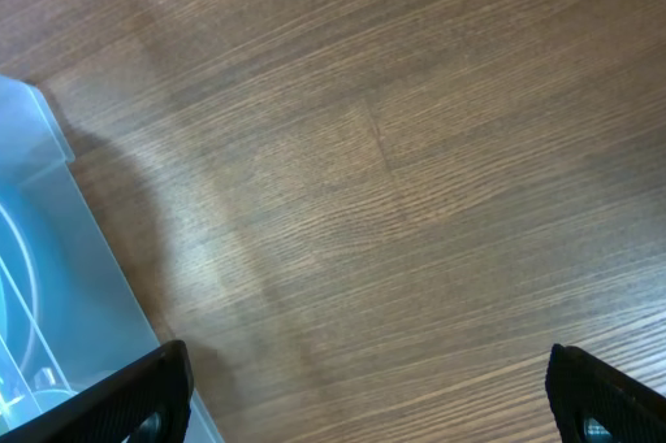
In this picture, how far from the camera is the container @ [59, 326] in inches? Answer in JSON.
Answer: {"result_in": 10.4}
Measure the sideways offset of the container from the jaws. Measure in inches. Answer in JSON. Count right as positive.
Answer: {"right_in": -8.0}
